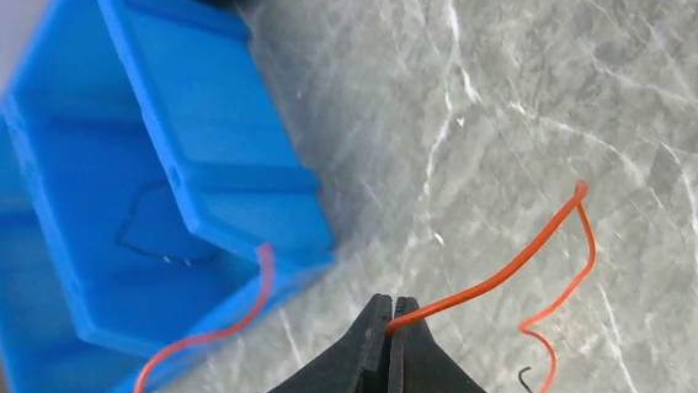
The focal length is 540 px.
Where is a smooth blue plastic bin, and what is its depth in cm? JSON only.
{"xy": [137, 179], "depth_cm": 43.6}
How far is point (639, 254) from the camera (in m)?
0.269
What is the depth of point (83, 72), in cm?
40.3
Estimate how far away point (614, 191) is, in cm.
27.4
